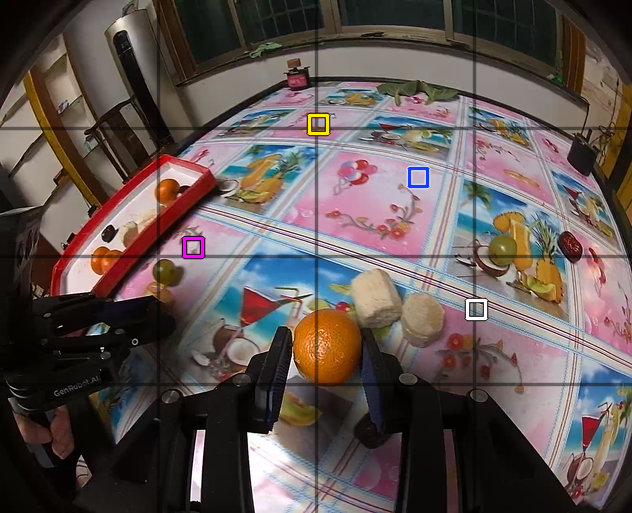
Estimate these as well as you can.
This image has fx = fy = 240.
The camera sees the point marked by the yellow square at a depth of 331 millimeters.
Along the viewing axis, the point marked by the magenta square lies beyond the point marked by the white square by 76 millimeters.
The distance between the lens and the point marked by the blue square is 223 millimeters.
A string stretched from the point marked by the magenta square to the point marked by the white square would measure 252 millimeters.
